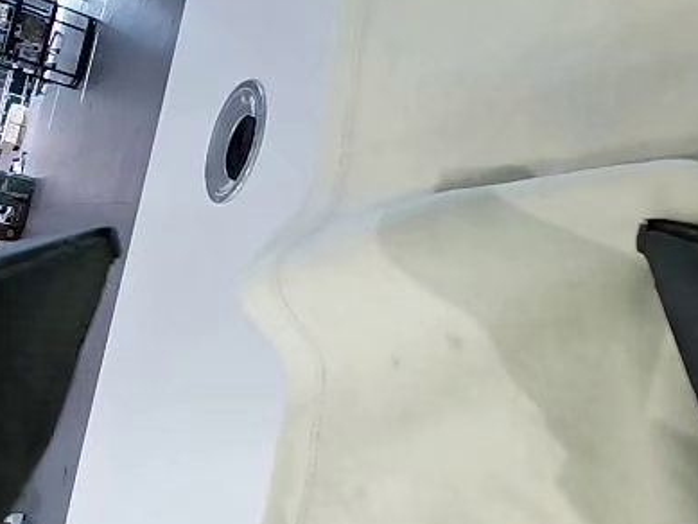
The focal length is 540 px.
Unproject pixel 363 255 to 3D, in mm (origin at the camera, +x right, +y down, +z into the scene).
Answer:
(4, -2, 161)

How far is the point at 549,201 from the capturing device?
0.099 meters

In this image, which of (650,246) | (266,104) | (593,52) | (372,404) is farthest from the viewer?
(266,104)

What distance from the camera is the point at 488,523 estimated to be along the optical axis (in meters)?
0.110

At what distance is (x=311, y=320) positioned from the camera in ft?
0.614

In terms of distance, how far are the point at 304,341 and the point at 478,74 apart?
0.340ft

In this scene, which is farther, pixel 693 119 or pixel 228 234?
pixel 228 234

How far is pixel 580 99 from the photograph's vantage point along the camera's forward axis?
0.108m

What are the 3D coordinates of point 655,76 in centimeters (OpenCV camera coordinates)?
(5.7, -3.5, 9.4)

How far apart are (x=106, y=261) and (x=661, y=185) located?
93 millimetres

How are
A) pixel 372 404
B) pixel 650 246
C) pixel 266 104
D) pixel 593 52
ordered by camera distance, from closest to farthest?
pixel 650 246 < pixel 593 52 < pixel 372 404 < pixel 266 104

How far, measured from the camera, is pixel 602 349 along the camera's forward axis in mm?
82

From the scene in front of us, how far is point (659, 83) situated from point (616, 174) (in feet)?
0.065

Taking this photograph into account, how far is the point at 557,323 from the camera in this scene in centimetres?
9.4

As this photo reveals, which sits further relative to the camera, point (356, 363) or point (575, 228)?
point (356, 363)

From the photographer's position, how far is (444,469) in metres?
0.124

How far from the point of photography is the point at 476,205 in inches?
4.78

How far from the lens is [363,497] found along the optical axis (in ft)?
0.481

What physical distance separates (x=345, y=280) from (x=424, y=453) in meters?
0.058

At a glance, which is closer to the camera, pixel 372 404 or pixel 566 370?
pixel 566 370

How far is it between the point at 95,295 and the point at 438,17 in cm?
12.4

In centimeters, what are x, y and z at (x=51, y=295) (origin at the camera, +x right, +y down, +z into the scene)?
(-4.2, 0.4, 8.4)
